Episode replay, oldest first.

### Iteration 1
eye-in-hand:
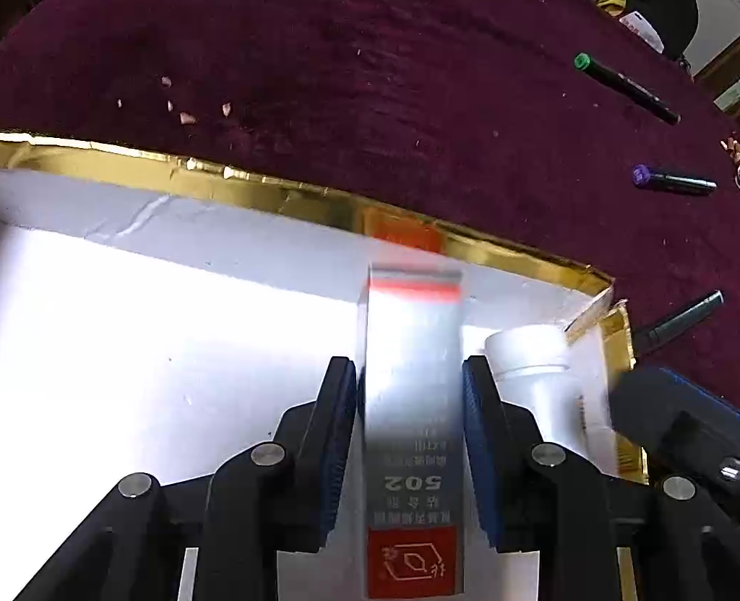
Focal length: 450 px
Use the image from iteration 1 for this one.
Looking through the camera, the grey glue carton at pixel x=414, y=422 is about 11 centimeters away.

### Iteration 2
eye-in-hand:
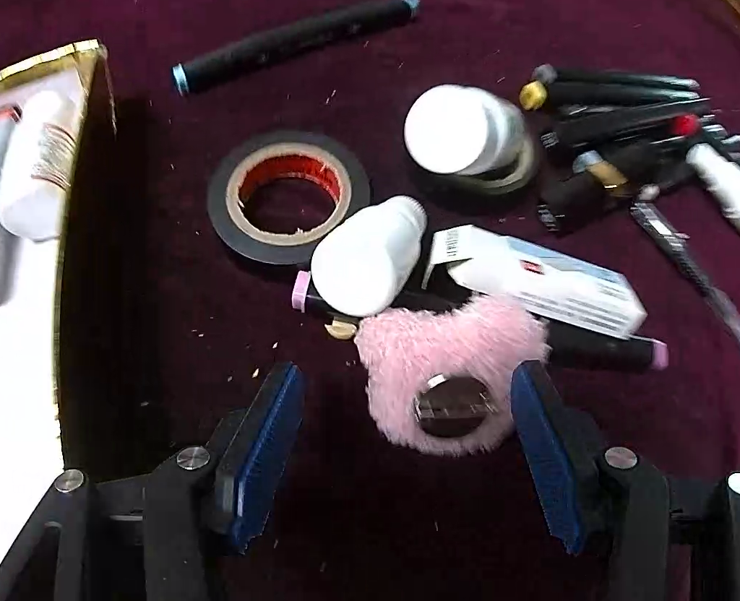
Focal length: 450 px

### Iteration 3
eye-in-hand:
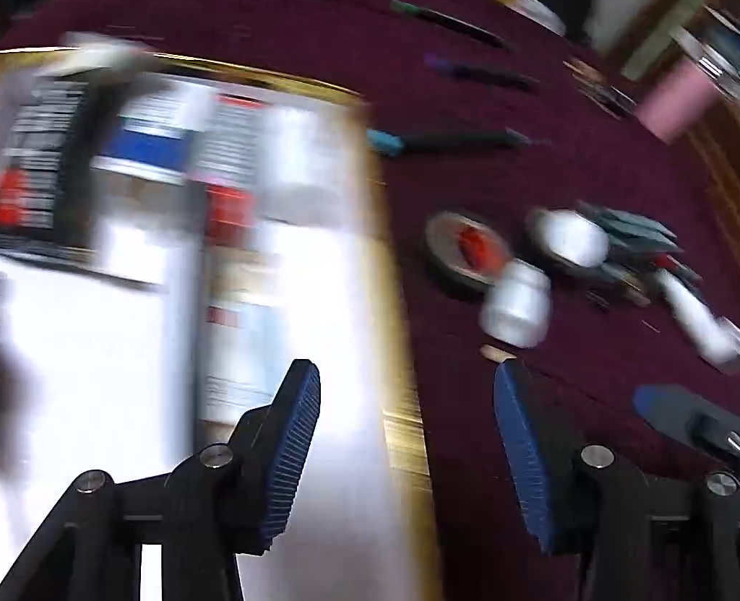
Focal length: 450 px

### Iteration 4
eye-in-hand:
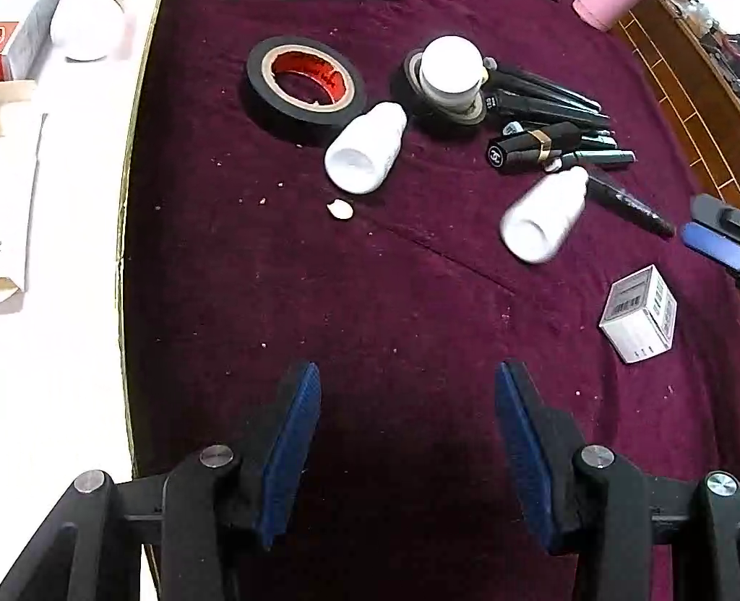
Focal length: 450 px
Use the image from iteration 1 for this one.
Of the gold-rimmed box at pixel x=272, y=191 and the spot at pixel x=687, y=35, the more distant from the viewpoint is the spot at pixel x=687, y=35.
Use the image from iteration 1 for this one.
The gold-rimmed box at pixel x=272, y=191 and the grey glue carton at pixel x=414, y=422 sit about 7 centimeters from each other.
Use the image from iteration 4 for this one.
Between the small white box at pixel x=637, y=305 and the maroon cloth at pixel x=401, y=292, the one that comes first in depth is the maroon cloth.
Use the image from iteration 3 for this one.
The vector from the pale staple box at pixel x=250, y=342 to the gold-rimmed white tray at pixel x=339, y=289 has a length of 6 centimeters.
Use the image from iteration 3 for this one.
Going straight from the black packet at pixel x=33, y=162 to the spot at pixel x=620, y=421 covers 37 centimeters.
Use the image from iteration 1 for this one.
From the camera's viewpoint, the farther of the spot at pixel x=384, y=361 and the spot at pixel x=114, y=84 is the spot at pixel x=114, y=84.
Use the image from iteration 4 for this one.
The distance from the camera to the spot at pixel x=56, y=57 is 14 centimeters.
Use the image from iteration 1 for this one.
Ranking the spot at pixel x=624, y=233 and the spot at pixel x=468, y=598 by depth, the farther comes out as the spot at pixel x=624, y=233.
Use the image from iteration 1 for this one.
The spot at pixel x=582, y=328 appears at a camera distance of 14 centimeters.
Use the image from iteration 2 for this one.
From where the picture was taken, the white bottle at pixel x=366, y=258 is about 12 centimeters away.
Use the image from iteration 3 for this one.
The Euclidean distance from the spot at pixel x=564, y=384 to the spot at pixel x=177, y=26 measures 39 centimeters.
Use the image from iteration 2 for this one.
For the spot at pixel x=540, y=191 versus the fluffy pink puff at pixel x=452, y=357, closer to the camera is the fluffy pink puff at pixel x=452, y=357.
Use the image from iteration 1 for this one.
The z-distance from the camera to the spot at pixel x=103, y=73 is 14 centimeters.
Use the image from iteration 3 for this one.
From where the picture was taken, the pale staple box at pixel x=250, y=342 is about 20 centimeters away.
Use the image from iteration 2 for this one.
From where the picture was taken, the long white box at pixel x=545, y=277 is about 14 centimeters away.
